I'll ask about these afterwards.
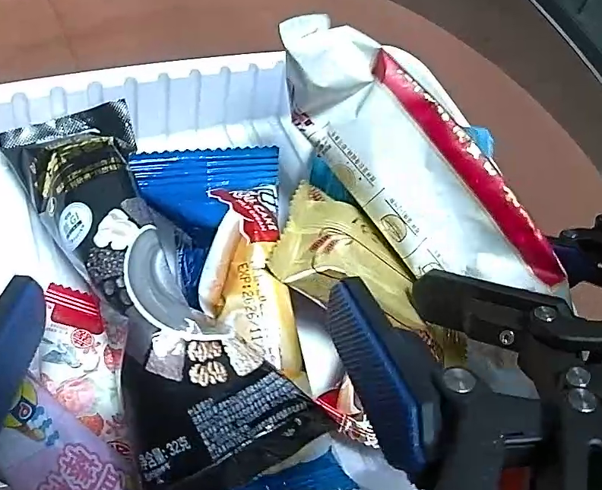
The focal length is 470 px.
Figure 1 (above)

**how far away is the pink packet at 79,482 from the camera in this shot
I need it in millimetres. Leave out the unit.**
111

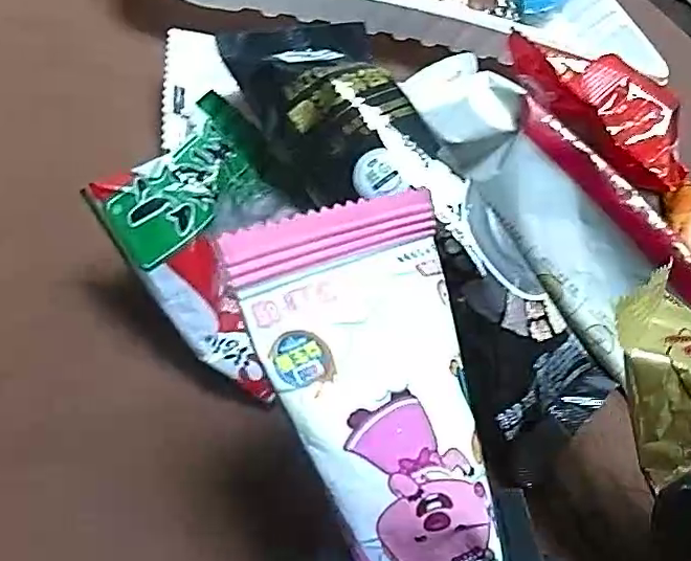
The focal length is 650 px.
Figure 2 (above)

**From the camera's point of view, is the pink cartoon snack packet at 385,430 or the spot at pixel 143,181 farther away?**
spot at pixel 143,181

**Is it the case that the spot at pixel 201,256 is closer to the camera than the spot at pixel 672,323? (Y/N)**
N

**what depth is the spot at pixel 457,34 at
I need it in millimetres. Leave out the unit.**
285

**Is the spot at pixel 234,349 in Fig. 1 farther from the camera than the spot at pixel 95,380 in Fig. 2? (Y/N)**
N

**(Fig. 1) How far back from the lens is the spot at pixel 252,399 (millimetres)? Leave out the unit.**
120

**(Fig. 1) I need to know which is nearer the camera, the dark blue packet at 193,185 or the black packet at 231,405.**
black packet

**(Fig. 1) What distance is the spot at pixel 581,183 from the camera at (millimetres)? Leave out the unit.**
304

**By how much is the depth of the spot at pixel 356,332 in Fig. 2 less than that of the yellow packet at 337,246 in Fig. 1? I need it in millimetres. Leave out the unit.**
56

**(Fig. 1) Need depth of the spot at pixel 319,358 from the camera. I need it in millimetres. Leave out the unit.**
166

